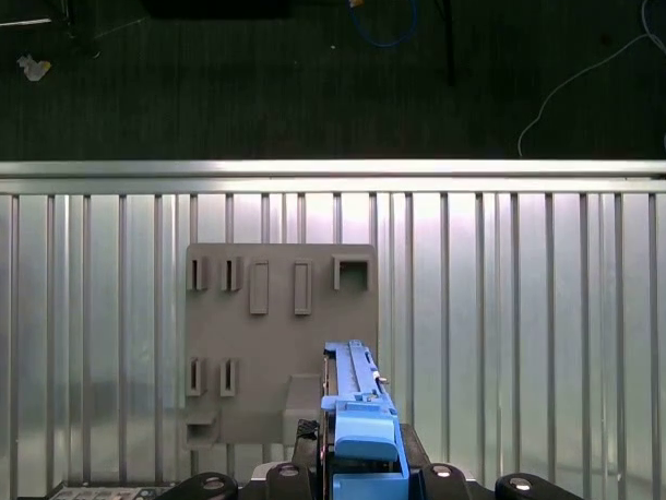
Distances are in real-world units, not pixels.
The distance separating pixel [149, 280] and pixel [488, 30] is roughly 131.4 cm.
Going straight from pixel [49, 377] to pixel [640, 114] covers 164.8 cm.
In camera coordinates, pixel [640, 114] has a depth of 134.8 cm.
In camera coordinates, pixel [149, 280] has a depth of 47.4 cm.
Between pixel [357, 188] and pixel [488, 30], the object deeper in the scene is pixel [488, 30].
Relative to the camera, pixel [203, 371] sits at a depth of 45.4 cm.
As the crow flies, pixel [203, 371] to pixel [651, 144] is 151.0 cm.
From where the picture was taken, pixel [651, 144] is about 134.5 cm away.
